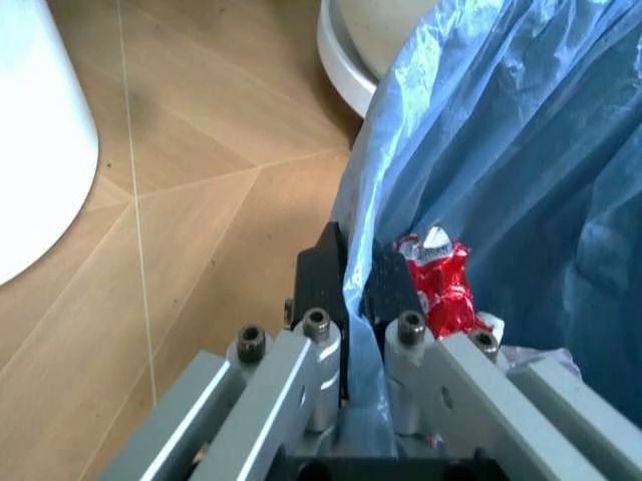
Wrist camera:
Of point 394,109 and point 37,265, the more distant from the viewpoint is point 37,265.
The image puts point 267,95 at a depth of 62 cm.
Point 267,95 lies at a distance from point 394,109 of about 57 cm.
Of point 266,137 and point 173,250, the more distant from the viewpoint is point 266,137.
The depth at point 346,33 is 57 cm.
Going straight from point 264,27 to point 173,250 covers 43 cm.
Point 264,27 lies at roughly 70 cm from the camera.
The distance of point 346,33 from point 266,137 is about 20 cm.
